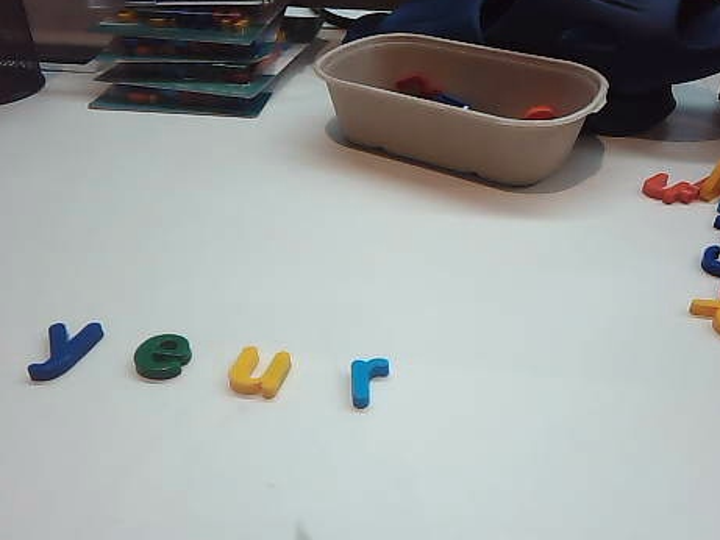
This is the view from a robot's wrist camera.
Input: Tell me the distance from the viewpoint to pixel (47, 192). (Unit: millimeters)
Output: 444 mm.
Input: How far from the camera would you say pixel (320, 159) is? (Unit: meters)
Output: 0.477 m, roughly.
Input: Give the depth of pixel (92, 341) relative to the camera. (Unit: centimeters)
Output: Its depth is about 32.1 cm.
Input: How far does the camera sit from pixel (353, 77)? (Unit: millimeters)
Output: Roughly 517 mm.
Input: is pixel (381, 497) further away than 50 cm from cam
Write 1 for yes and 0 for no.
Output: 0
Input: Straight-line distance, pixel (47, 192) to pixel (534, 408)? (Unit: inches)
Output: approx 12.6 in
